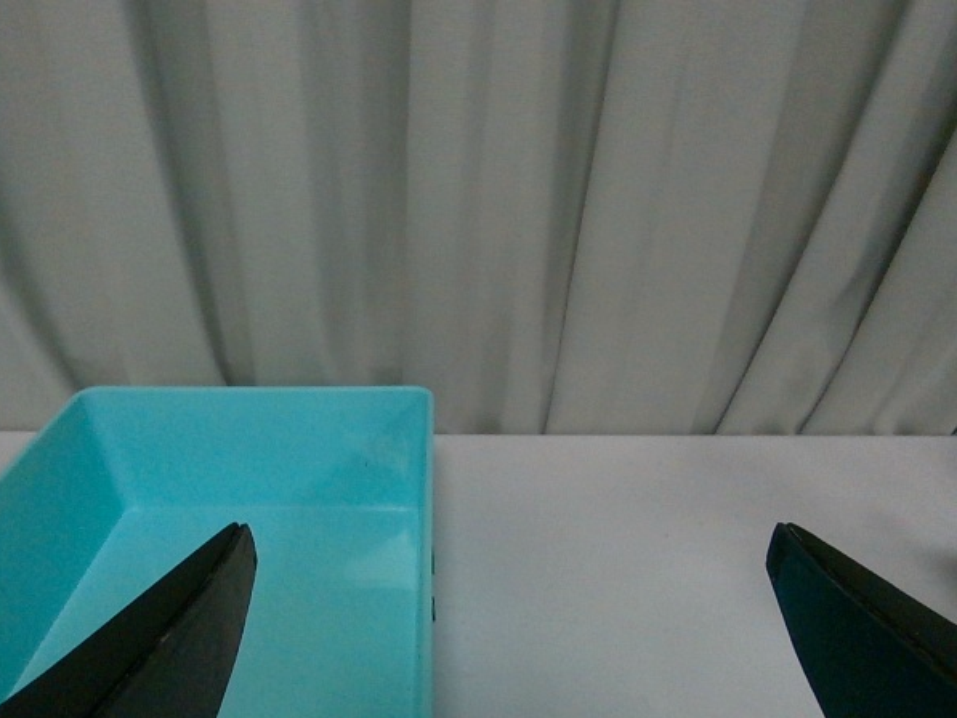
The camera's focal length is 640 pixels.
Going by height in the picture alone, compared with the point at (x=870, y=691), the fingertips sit higher.
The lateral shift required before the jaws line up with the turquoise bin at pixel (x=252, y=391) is 13.8 cm to the left.
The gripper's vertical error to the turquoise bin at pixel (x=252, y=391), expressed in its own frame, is 14.6 cm down.
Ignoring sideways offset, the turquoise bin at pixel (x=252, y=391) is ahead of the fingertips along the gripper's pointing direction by 29.8 cm.
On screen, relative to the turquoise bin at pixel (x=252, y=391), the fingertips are lower.
